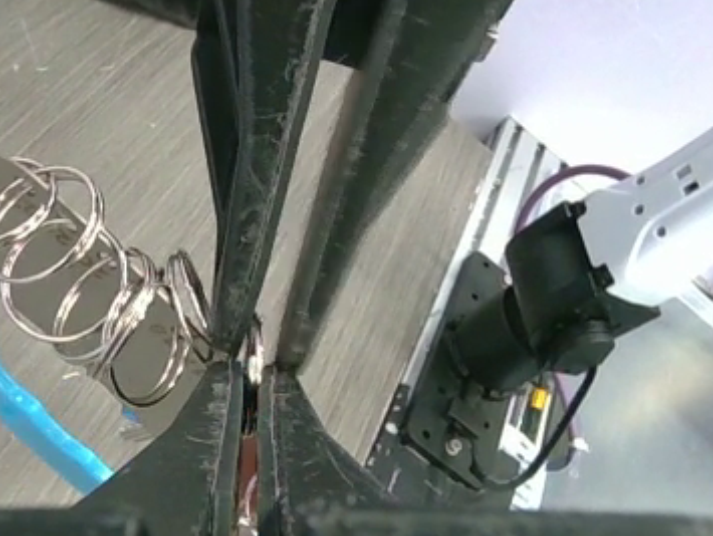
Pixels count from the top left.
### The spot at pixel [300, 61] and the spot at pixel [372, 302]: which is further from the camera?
spot at pixel [372, 302]

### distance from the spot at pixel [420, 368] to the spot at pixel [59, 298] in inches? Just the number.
17.4

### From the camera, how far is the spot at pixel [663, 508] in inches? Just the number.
25.0

